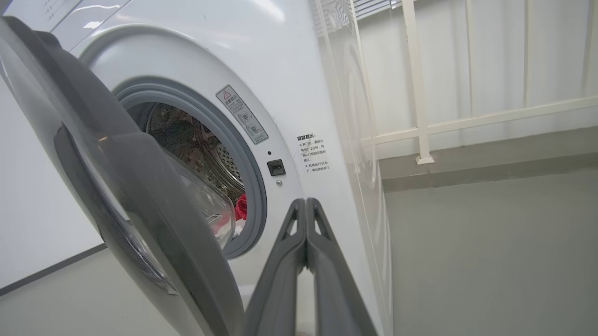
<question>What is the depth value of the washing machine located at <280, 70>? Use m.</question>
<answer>approx. 0.240 m</answer>
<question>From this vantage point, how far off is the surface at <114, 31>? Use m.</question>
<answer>approx. 0.284 m</answer>
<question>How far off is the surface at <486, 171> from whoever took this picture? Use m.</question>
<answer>approx. 0.880 m</answer>
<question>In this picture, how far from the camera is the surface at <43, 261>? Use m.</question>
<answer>approx. 1.305 m</answer>
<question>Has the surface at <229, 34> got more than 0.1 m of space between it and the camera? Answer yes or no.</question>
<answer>yes</answer>
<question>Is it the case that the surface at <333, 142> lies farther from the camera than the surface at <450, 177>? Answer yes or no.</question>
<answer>no</answer>
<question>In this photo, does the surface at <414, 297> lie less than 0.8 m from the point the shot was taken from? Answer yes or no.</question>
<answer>yes</answer>
